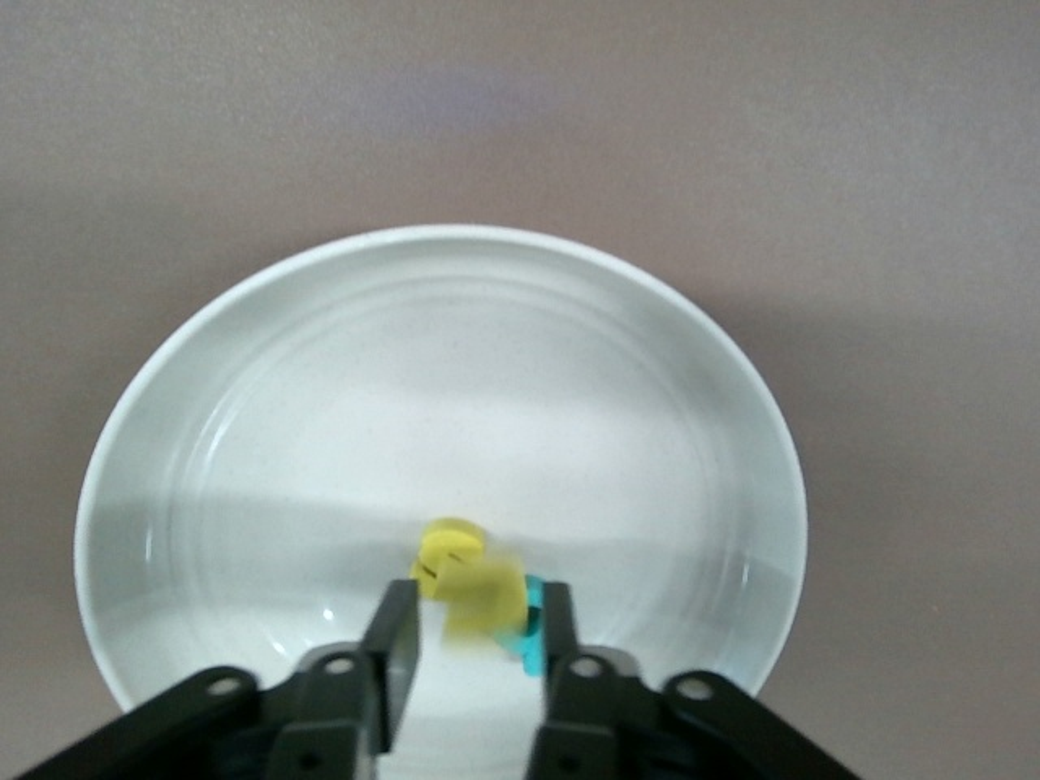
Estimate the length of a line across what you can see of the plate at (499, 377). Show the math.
Physical size ≈ 18.3 cm
Opposite edges: (89, 471), (795, 453)
Size in pixels = sqrt((795 - 89)^2 + (471 - 453)^2) = 706 px
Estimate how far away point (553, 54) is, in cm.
16.3
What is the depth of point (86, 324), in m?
0.171
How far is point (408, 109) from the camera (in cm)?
16.3
